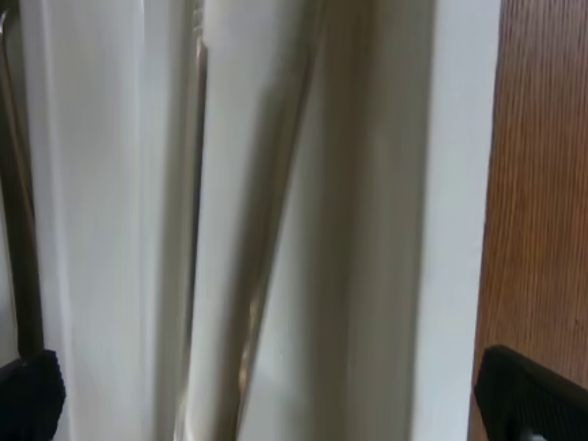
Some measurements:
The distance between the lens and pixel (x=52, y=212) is 11.3 cm.
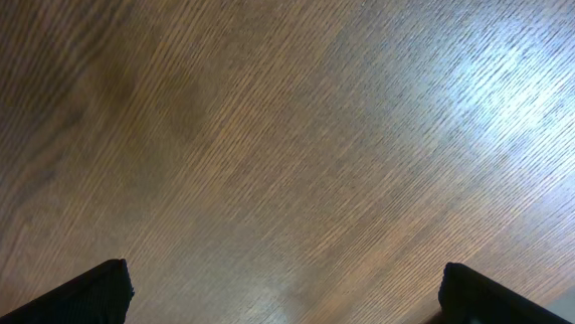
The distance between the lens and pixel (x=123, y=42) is 18.3 cm.
